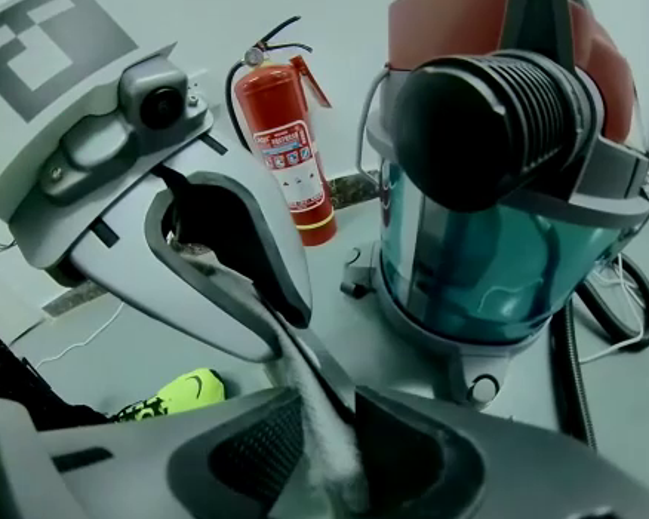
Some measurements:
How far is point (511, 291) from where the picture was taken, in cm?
18.4

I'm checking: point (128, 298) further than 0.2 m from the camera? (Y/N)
N.

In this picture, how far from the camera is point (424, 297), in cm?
25.4

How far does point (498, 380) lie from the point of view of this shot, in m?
0.211

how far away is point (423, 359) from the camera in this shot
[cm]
32.4

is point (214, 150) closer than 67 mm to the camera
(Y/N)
N.

